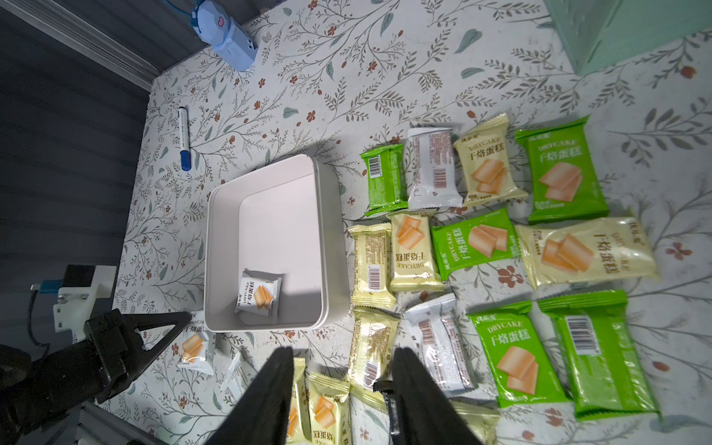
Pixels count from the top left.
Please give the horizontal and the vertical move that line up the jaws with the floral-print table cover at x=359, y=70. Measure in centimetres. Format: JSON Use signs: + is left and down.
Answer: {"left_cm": -1.8, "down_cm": -10.5}
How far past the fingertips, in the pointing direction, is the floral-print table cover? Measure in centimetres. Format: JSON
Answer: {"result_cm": 34.6}
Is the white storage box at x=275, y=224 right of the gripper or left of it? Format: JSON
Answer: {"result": "left"}
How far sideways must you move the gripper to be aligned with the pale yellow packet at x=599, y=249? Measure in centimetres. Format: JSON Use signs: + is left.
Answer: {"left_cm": -20.1}
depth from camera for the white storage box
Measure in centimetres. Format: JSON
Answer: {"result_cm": 37.3}
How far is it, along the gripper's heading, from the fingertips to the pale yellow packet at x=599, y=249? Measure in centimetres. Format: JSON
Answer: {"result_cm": 10.6}
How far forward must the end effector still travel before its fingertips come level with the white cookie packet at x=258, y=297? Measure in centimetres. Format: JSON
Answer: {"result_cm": 19.8}
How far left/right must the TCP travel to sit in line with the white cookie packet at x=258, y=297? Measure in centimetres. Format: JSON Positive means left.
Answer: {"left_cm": 12.2}
